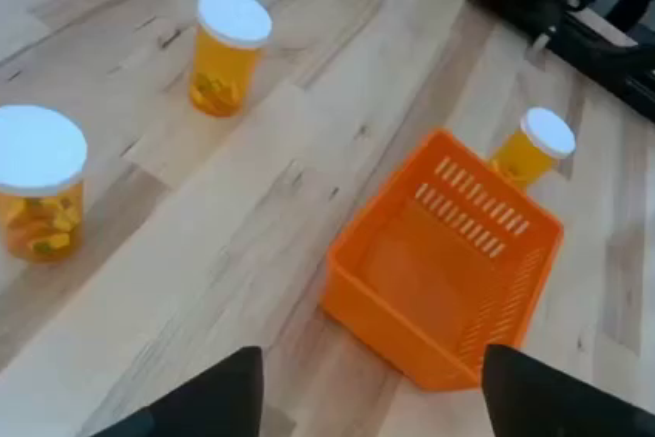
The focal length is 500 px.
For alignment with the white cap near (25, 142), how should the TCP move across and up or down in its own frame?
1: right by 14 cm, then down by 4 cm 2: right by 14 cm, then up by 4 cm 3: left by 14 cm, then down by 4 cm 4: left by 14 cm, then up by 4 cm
4
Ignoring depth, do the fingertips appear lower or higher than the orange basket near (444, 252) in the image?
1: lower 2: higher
1
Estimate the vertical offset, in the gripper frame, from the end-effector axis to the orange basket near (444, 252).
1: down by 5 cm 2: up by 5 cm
1
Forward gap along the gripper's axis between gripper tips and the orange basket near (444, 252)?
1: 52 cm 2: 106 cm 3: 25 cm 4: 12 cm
3
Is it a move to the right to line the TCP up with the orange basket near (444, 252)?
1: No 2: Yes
2
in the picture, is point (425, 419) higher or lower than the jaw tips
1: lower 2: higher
1
